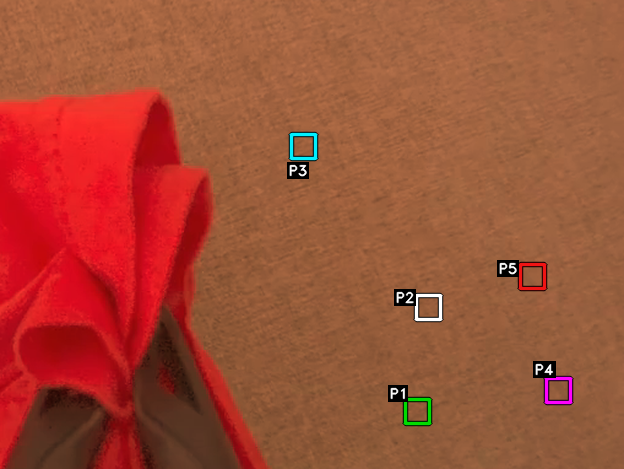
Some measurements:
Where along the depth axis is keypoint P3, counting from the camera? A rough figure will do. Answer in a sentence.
It's 178 millimetres away.
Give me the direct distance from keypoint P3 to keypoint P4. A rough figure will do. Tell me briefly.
About 97 millimetres apart.
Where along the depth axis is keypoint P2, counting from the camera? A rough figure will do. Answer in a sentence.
That's 179 millimetres.
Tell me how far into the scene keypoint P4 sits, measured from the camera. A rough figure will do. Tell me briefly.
Estimated at 192 millimetres.
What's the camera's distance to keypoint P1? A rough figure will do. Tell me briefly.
Around 172 millimetres.
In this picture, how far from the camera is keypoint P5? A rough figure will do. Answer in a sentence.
It's about 196 millimetres away.
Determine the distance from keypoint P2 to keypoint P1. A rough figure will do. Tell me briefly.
About 27 millimetres.
